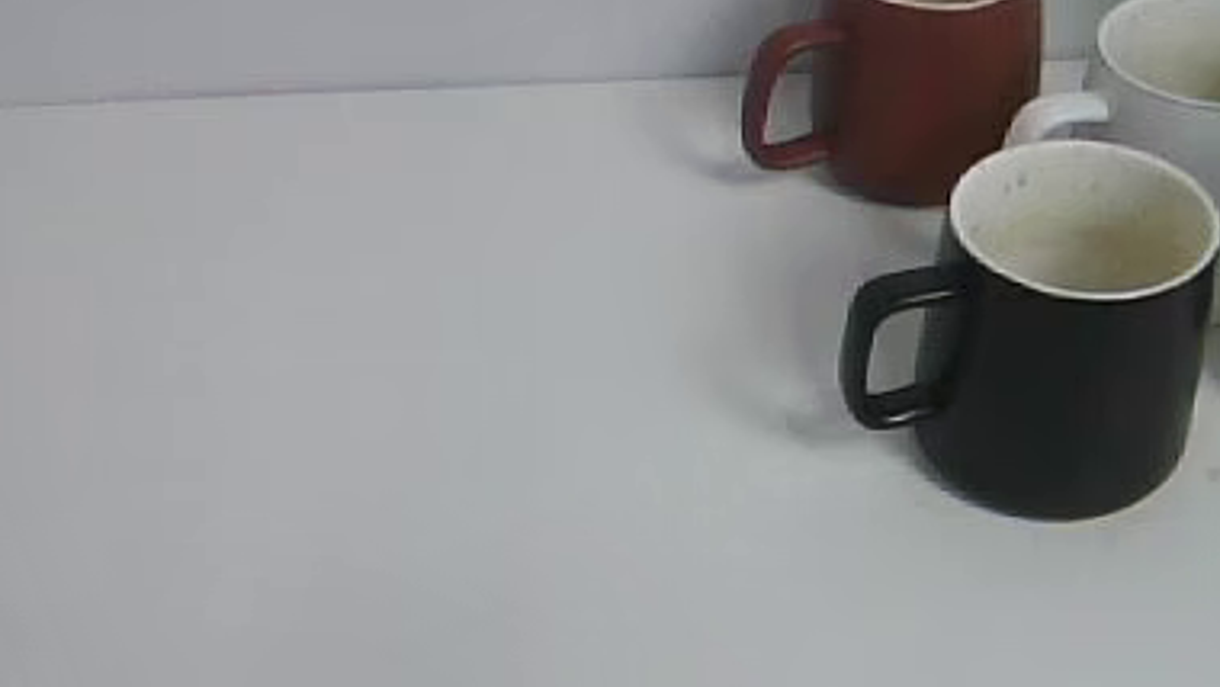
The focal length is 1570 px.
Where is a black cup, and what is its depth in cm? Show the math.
Location: (1057, 332)
Opposite edges: (991, 509), (1064, 141)
Span in the image = sqrt((1064 - 991)^2 + (509 - 141)^2) = 375 px
Real span ≈ 11.7 cm
Depth = focal length * real span / span in the image = 1570 * 11.7 / 375 = 49.0 cm
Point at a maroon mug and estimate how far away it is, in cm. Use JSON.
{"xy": [906, 43], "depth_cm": 57.3}
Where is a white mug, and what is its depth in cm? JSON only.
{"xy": [1211, 126], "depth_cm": 51.8}
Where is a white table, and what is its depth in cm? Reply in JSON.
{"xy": [219, 576], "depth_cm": 48.1}
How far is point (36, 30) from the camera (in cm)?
64.9
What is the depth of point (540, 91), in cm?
68.2
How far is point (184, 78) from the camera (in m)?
0.671
